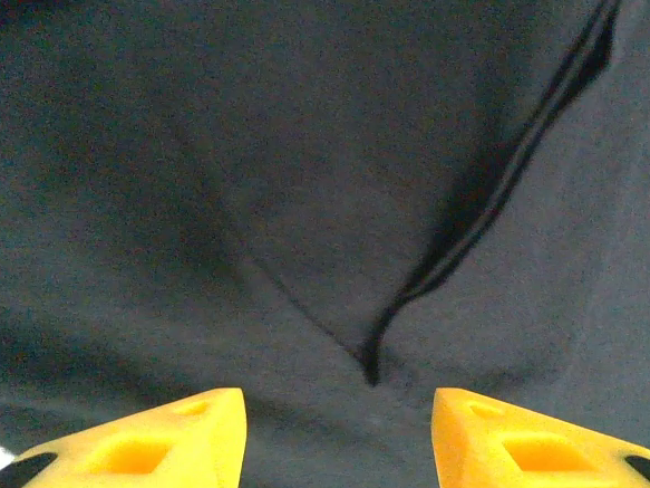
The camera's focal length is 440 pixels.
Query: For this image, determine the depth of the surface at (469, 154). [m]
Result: Maybe 0.137 m.
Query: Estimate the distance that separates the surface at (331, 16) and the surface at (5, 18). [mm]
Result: That's roughly 70 mm.
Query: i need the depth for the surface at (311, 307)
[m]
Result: Close to 0.137 m.
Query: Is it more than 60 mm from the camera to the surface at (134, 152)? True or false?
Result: true
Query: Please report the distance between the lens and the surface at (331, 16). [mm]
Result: Depth: 110 mm.
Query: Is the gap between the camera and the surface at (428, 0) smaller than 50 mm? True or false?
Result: false
